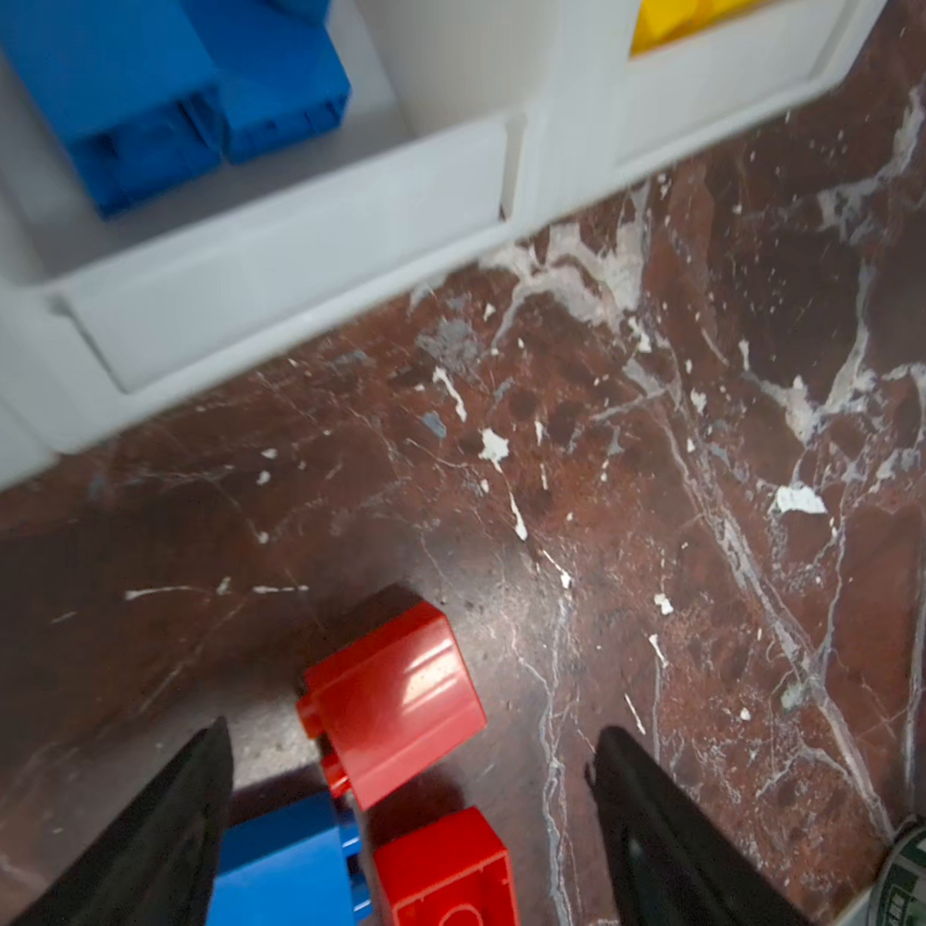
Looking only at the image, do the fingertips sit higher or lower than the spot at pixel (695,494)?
lower
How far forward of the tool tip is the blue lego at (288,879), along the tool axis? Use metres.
0.007
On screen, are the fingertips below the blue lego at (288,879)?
no
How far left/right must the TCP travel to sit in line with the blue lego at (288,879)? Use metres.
0.028 to the left
